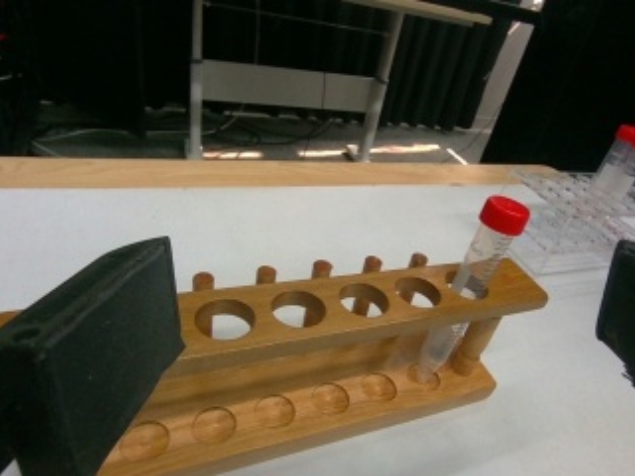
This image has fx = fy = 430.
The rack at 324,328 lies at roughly 0.17 m from the camera.
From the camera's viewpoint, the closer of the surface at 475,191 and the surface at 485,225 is the surface at 485,225.
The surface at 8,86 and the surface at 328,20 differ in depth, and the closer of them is the surface at 8,86.
